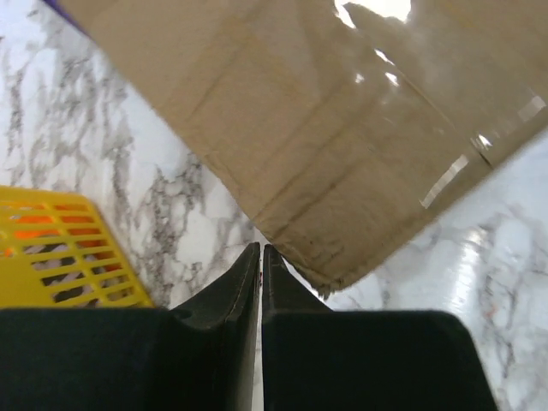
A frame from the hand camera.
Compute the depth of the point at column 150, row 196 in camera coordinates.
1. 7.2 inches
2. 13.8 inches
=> 2
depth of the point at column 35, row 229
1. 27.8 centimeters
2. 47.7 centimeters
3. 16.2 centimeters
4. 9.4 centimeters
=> 1
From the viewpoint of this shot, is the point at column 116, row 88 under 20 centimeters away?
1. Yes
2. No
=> 2
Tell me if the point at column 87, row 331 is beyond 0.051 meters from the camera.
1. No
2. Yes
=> 1
